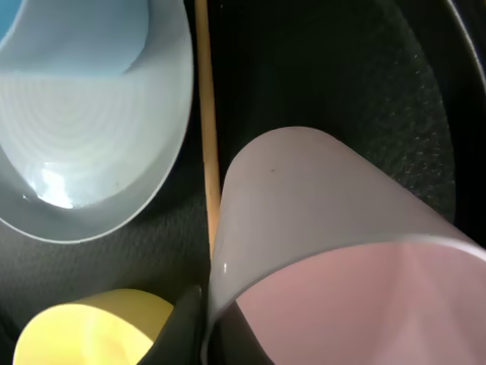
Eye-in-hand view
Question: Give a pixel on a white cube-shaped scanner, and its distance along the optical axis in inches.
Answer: Not in view

